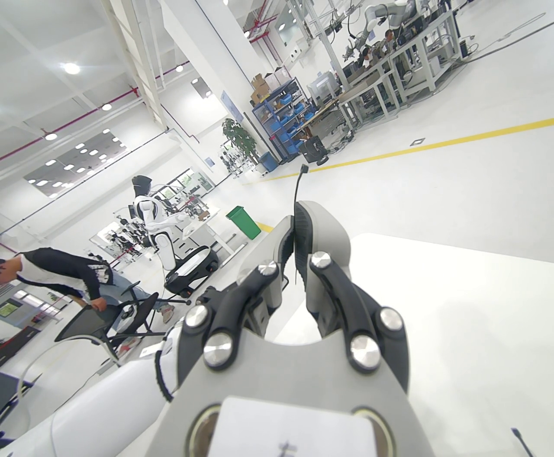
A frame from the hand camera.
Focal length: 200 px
[INFO] far object the surface at 237,24 vs the surface at 275,300: surface at 237,24
[INFO] far object the surface at 474,438 vs the surface at 132,123: surface at 132,123
[INFO] depth at the surface at 510,25 (meters): 2.97
[INFO] nearer to lens (the surface at 397,212 / the surface at 266,42): surface at 397,212
